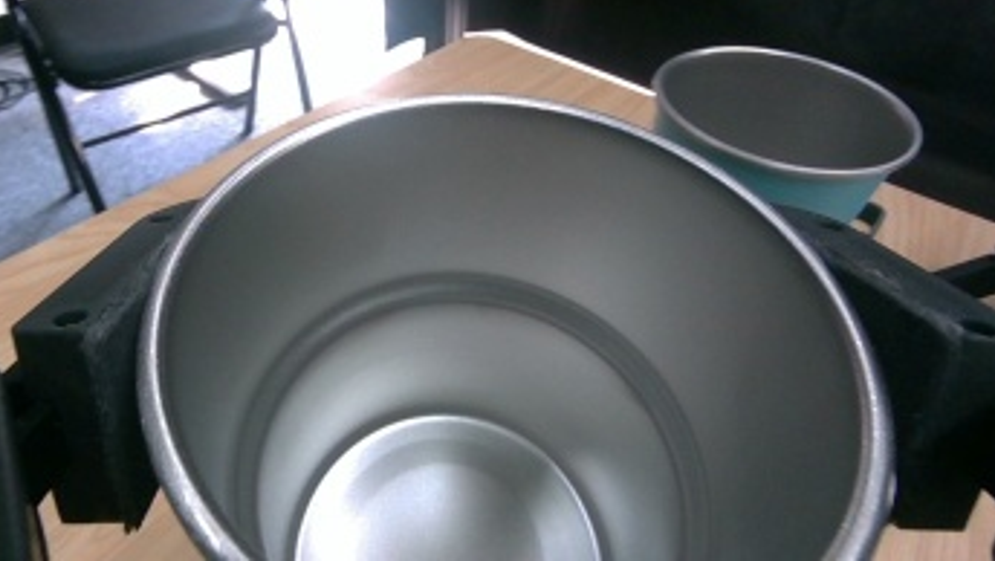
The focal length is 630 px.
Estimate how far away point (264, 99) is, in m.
1.656
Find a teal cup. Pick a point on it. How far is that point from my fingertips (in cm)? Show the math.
Where the fingertips would meet: pixel (478, 256), depth ≈ 11.4 cm
Teal cup: pixel (805, 131), depth ≈ 24.1 cm
Forward = object depth - fingertip depth = 24.1 - 11.4 = 12.7 cm
Right of the fingertips ≈ 13.7 cm
Down from the fingertips ≈ -4.0 cm
Straight-line distance = sqrt(forward^2 + right^2 + down^2) = sqrt(12.7^2 + 13.7^2 + (-4.0)^2) = 19.1 cm
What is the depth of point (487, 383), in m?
0.107
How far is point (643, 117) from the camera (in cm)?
51.7
